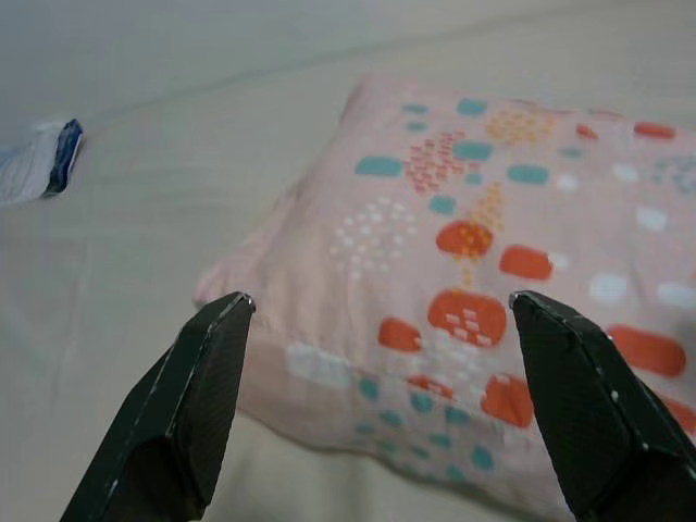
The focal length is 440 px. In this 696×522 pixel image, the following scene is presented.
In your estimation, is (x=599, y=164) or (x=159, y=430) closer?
(x=159, y=430)

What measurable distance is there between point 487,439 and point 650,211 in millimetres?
181

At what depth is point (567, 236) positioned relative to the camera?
286mm

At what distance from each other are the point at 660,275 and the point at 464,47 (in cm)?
71.2

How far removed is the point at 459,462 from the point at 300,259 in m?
0.171

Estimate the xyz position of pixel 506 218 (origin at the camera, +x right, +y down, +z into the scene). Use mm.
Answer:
(104, -29, 304)

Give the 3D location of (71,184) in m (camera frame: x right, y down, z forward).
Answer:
(-0.470, -0.127, 0.740)

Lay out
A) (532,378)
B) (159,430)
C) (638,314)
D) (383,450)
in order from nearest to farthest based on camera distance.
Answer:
(159,430), (532,378), (638,314), (383,450)

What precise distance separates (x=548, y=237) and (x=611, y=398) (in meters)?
0.236

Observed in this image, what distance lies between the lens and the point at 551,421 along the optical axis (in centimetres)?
9.0

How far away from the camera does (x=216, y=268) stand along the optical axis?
38.2 centimetres

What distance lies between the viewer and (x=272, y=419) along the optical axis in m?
0.354

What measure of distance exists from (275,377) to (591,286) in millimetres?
214

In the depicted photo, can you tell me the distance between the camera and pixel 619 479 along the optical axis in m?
0.069

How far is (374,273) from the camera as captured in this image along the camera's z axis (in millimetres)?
305

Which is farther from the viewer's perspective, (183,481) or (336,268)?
(336,268)

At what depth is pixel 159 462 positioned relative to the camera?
0.221 ft

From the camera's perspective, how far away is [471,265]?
0.953ft

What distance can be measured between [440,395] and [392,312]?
0.059 m

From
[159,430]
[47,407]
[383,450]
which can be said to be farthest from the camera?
[47,407]

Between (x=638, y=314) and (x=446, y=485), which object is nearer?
(x=638, y=314)

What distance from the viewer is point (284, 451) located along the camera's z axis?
1.206 ft

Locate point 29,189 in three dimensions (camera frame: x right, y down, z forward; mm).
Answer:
(-546, -120, 750)
